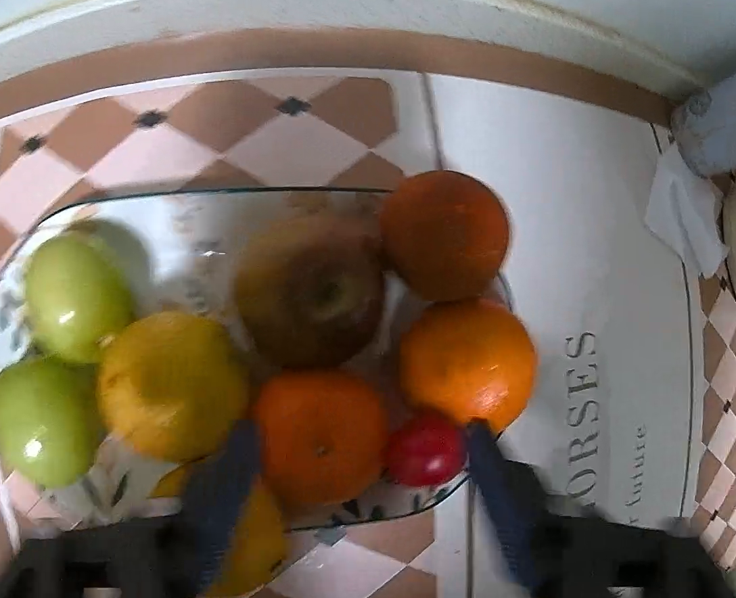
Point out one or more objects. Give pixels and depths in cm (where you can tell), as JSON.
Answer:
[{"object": "brownish apple", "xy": [314, 297], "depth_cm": 14.4}, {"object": "white tissue", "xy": [682, 216], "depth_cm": 26.6}, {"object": "yellow apple", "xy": [172, 385], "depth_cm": 13.0}, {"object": "small red fruit", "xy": [422, 452], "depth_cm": 15.1}, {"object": "clear glass dish", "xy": [222, 198]}]

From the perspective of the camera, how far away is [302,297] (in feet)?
0.472

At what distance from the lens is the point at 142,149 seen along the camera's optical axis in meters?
0.195

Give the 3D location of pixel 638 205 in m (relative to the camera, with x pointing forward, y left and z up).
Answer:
(0.267, -0.210, 0.075)

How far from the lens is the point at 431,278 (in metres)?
0.156

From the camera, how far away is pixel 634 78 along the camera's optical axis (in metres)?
0.275

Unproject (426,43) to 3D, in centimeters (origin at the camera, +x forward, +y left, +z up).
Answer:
(23.7, -4.0, 17.1)

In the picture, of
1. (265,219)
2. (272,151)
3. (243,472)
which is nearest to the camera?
(243,472)

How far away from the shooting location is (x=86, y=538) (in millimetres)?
62

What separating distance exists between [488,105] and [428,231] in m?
0.151

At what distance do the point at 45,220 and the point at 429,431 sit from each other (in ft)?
0.672

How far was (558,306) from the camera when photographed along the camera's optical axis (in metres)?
0.240

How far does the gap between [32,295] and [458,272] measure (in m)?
0.172

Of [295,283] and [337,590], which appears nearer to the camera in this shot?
[295,283]

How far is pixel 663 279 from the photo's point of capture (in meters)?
0.267

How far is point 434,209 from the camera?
0.481ft

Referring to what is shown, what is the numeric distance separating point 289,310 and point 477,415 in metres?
0.085

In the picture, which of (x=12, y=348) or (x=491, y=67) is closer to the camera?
(x=12, y=348)
